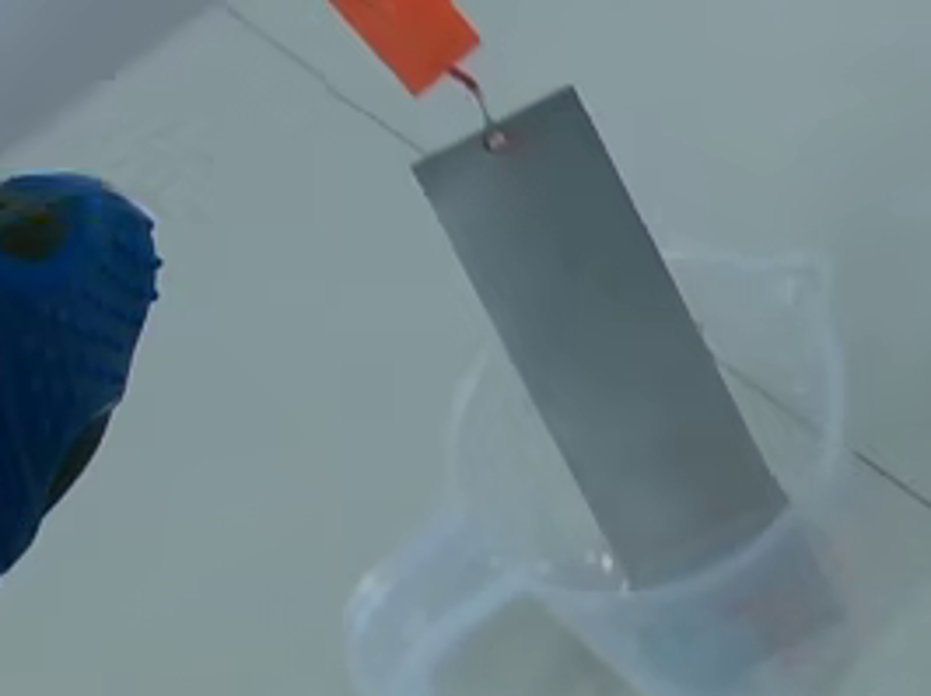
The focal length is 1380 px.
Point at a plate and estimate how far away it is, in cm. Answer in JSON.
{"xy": [603, 361], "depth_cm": 33.7}
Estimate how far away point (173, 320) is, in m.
0.510
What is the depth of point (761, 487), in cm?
34.6
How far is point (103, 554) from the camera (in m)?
0.443
